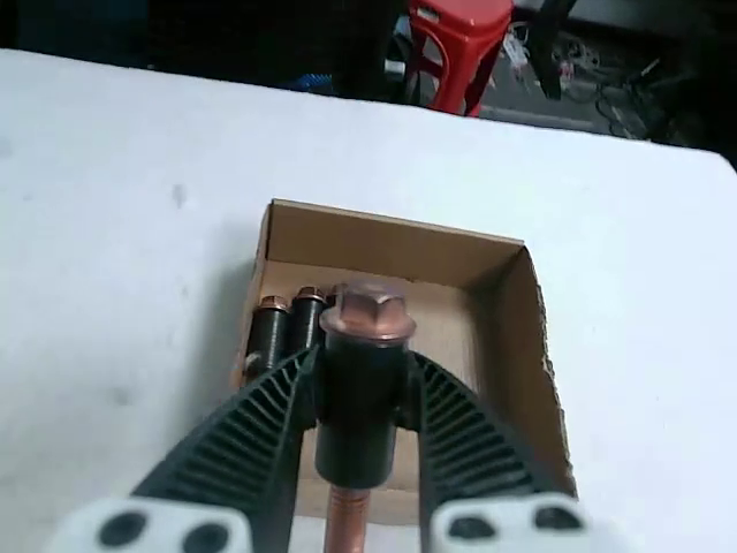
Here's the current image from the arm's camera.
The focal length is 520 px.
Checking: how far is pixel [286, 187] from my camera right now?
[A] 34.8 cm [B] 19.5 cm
A
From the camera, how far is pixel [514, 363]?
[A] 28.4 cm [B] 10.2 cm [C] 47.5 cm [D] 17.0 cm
A
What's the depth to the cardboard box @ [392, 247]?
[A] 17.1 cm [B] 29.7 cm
B
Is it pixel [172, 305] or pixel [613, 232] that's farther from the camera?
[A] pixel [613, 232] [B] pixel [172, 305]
A
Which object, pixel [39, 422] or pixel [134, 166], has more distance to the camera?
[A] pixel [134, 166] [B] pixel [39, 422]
A
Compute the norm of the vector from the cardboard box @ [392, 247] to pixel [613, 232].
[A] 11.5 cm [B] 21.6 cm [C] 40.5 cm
B
